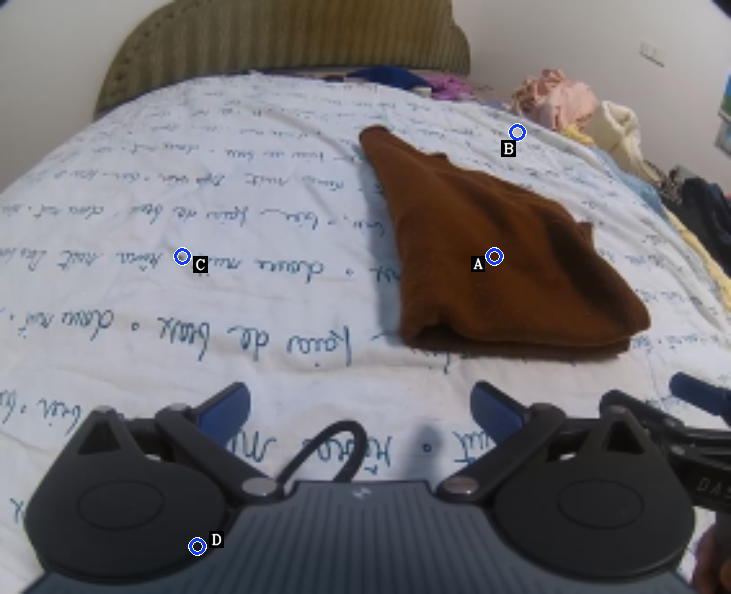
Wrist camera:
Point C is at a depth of 0.225 m.
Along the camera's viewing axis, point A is 0.222 m out.
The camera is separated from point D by 0.040 m.
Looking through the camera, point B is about 0.619 m away.
